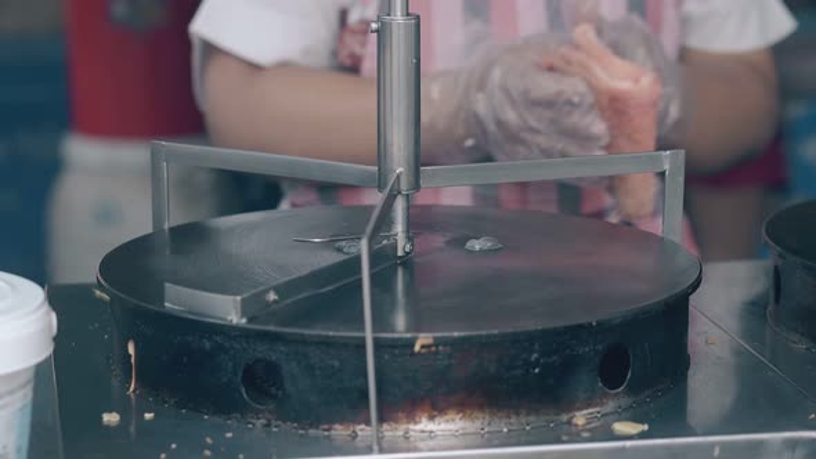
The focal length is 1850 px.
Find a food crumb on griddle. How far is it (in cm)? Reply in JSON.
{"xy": [132, 365], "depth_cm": 122.9}
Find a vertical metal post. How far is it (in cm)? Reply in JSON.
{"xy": [674, 195], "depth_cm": 136.1}
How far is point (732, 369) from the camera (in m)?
1.273
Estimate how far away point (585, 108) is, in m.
1.626
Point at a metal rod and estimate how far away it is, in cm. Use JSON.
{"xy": [368, 297], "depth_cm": 109.6}
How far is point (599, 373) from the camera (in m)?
1.204
